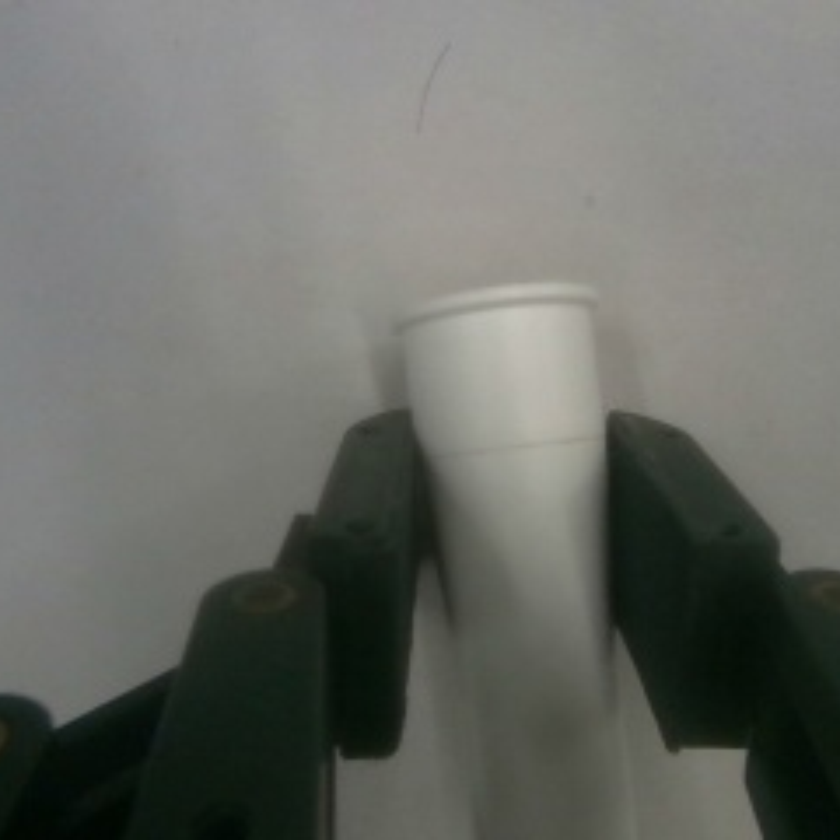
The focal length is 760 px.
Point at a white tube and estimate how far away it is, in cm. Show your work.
Location: (498, 341)
Edges: (447, 570), (604, 559)
Span in pixels = sqrt((604 - 447)^2 + (570 - 559)^2) = 157 px
True span ≈ 1.8 cm
Distance = focal length * true span / span in pixels = 760 * 1.8 / 157 = 8.7 cm
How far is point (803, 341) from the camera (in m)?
0.11
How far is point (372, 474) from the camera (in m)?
0.08
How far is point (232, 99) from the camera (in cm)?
11.5
